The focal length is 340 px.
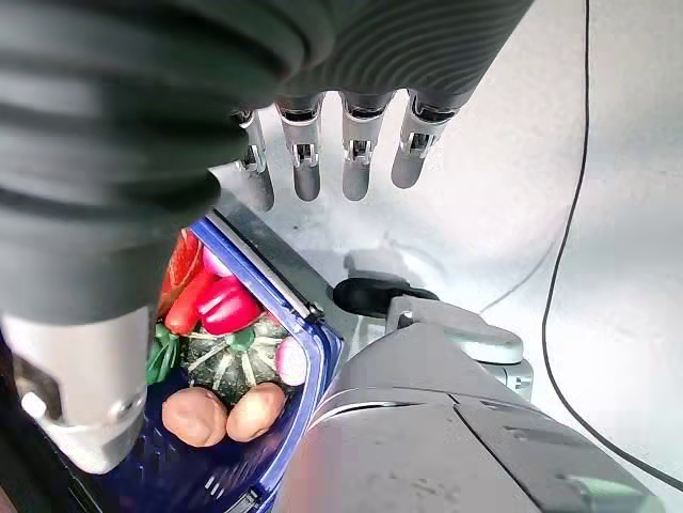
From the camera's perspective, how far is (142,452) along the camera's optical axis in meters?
0.425

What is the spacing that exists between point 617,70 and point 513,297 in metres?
0.429

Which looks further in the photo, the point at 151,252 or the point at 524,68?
the point at 524,68

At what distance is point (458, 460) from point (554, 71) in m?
0.774

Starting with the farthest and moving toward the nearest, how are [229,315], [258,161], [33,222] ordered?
1. [229,315]
2. [258,161]
3. [33,222]

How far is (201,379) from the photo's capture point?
530 mm

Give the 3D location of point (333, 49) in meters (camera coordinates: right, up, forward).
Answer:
(0.002, 0.043, 0.066)

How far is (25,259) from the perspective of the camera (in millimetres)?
44

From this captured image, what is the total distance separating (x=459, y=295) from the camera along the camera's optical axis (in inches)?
25.26

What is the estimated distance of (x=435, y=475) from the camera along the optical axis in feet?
0.246

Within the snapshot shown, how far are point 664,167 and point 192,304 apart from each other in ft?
2.669

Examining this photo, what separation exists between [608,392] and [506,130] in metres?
0.511

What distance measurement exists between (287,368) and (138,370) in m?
0.438

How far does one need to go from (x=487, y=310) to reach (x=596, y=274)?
19.0cm

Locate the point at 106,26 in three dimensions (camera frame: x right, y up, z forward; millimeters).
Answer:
(-23, 25, 35)

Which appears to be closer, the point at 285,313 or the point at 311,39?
the point at 311,39

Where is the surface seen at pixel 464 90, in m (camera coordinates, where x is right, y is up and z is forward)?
(0.042, 0.054, 0.101)

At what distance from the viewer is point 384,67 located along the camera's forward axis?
0.078 metres

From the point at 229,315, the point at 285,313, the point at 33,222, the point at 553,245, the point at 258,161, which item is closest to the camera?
the point at 33,222

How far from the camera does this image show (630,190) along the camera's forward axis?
580 mm

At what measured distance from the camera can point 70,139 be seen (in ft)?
0.131

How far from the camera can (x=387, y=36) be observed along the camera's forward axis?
67 mm

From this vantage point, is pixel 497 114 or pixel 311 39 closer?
pixel 311 39
